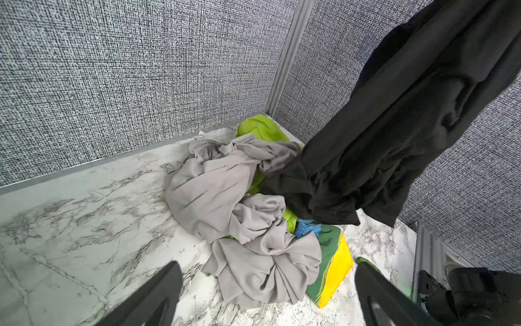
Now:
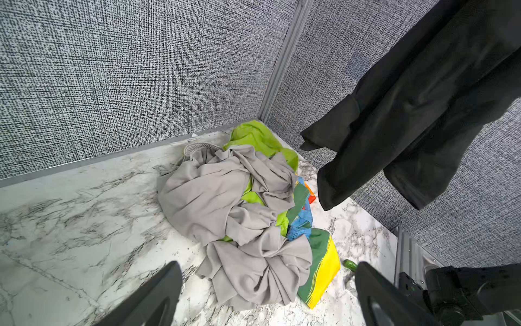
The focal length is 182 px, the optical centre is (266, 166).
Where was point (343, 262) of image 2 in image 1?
[355, 259]
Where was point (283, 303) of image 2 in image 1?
[291, 302]
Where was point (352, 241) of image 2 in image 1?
[365, 238]
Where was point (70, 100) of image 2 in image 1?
[79, 103]
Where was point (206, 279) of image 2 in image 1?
[212, 277]
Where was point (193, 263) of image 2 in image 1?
[199, 261]
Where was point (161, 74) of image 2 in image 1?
[164, 72]
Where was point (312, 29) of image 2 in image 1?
[319, 15]
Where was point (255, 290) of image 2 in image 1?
[261, 288]
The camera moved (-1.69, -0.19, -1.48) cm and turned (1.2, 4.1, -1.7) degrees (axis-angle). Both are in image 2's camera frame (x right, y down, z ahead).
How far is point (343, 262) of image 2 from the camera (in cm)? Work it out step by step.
In image 1: (355, 259)
Lens distortion: small, but non-square pixels can throw off triangulation
Estimated depth ~ 48.8 cm
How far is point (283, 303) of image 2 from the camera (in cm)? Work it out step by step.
In image 1: (291, 302)
Lens distortion: small, but non-square pixels can throw off triangulation
Estimated depth ~ 36.0 cm
